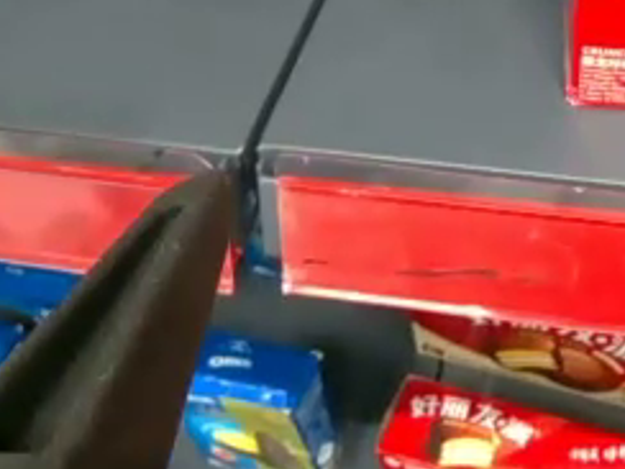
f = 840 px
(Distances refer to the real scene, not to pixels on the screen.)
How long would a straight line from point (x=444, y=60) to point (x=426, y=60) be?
0.6cm
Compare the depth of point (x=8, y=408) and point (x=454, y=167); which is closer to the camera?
Point (x=8, y=408)
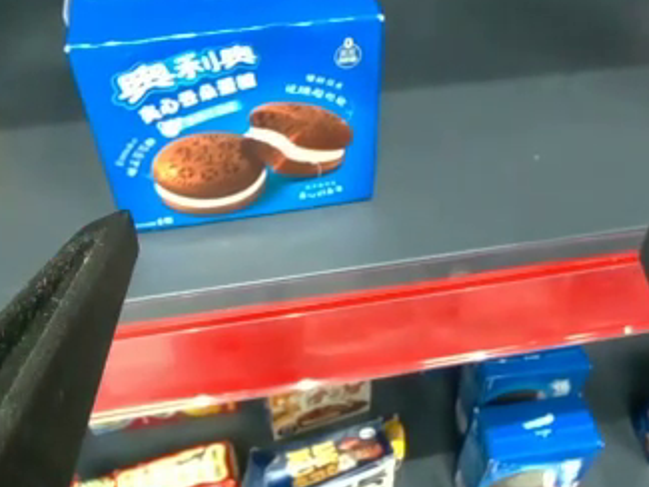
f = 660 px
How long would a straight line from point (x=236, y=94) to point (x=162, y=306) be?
8.7cm
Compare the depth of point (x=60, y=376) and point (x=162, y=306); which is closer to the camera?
Point (x=60, y=376)
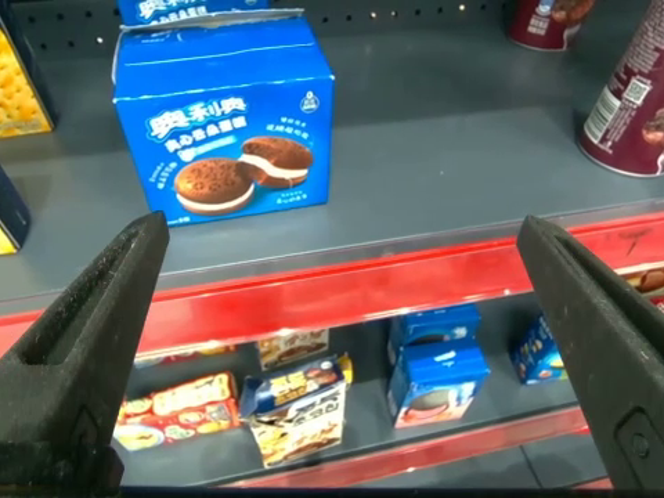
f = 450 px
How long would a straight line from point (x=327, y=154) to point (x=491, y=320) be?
54.3cm
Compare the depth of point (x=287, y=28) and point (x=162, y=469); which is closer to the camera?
Point (x=287, y=28)
